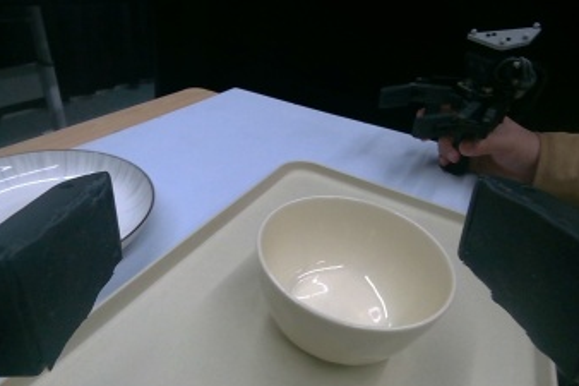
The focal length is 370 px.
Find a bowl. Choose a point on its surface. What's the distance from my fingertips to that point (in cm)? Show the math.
Where the fingertips would meet: pixel (280, 189), depth ≈ 10.8 cm
Bowl: pixel (355, 275), depth ≈ 28.8 cm
Ahead = object depth − fingertip depth = 28.8 − 10.8 = 18.0 cm
Right of the fingertips ≈ 6.6 cm
Down from the fingertips ≈ 5.8 cm
Straight-line distance = √(ahead² + right² + down²) = √(18.0² + 6.6² + 5.8²) = 20.0 cm
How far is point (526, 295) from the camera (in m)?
0.07
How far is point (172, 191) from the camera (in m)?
0.39
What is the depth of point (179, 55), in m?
1.31
